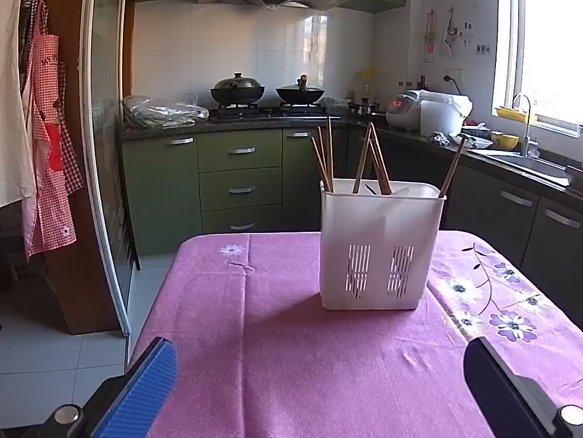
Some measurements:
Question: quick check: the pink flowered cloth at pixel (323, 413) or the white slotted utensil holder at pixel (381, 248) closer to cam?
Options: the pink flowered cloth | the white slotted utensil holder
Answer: the pink flowered cloth

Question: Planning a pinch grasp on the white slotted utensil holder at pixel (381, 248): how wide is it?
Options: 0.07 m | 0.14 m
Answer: 0.14 m

